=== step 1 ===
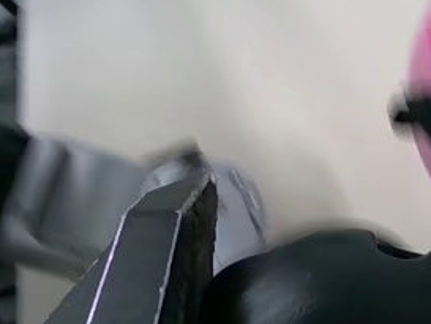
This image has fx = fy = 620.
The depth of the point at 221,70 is 47.2 cm.
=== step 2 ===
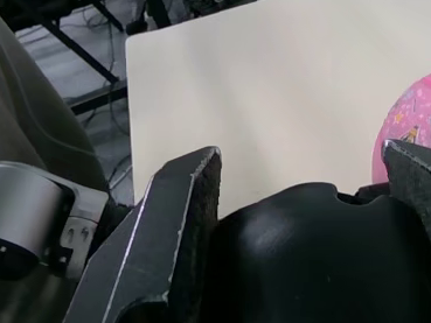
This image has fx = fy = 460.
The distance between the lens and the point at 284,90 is 59.8 cm.
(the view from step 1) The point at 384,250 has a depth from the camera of 8.2 cm.
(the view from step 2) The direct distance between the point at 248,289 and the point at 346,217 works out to 2.1 cm.
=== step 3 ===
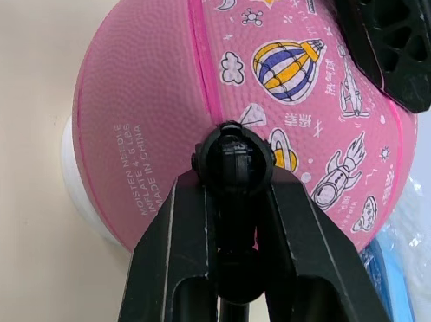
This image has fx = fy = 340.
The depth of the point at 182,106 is 10.1 cm.
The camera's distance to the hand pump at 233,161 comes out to 8.0 cm.
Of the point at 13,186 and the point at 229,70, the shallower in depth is the point at 229,70.
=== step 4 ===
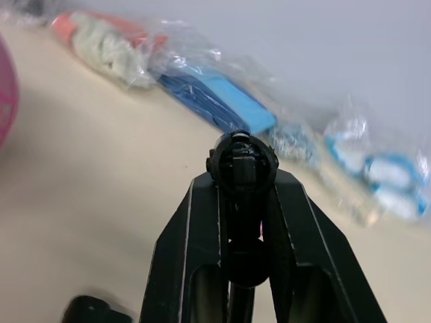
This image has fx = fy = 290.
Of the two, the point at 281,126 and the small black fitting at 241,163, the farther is the point at 281,126.
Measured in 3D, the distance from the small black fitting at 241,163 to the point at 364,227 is 47.3 cm.
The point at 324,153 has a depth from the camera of 58.8 cm.
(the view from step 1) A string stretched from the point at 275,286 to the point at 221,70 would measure 40.3 cm.
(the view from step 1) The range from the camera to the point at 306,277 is 7.7 cm.
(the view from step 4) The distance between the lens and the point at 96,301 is 20.9 cm.
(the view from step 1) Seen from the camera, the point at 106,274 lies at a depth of 7.0 cm.
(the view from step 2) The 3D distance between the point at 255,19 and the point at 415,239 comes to 70.8 cm.
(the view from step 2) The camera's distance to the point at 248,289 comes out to 7.4 cm.
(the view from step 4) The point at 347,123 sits 65.2 cm from the camera.
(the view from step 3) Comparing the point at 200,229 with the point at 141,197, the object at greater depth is the point at 141,197.
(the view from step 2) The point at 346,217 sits 7.9 cm from the camera.
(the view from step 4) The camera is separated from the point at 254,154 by 8.2 cm.
